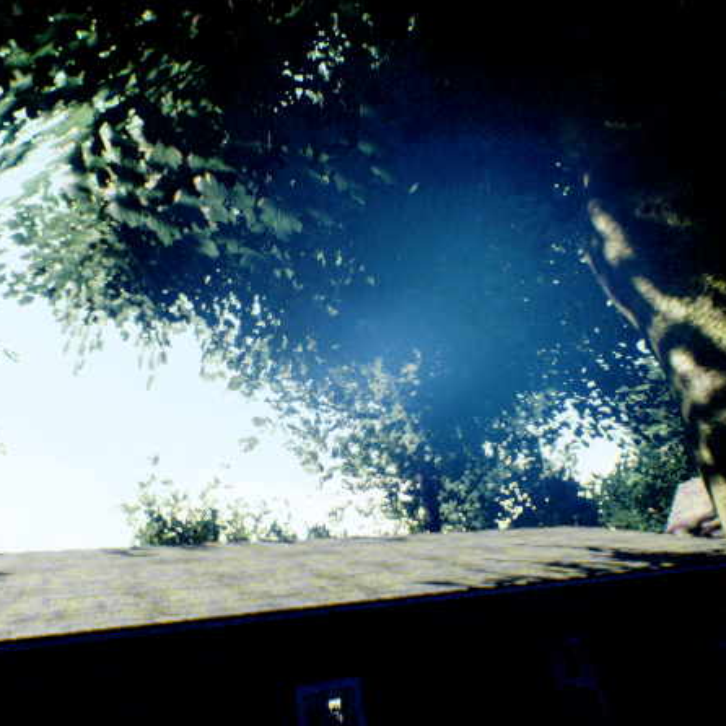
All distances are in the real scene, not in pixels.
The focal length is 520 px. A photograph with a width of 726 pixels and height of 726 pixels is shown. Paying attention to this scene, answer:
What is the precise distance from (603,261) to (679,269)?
2.84ft

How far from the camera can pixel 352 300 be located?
9.28 metres

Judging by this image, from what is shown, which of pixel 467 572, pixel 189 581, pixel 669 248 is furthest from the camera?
pixel 467 572

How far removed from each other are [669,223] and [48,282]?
890 cm

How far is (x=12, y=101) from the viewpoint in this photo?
461 cm

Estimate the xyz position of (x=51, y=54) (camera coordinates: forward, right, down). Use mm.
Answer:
(4674, -2870, -2829)

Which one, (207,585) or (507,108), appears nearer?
(507,108)

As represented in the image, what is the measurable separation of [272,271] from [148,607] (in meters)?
4.92

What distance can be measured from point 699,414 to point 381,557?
7446 millimetres

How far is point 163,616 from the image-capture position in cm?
591

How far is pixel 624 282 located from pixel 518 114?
270cm

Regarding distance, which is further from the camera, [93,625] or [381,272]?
[381,272]

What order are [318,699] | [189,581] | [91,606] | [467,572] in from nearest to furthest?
[91,606] < [189,581] < [467,572] < [318,699]

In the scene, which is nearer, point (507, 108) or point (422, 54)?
point (422, 54)

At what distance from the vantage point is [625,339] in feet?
40.4

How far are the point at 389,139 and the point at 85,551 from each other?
10518mm

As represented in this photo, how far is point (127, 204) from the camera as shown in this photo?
738cm

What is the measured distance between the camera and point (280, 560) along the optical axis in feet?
33.3

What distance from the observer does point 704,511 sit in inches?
1369

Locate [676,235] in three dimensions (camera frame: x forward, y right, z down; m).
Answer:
(5.17, 2.94, -1.20)

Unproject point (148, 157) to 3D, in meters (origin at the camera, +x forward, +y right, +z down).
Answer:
(8.32, -3.49, -3.33)

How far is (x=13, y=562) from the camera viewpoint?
932 cm

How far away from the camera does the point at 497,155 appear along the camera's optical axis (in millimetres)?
11436
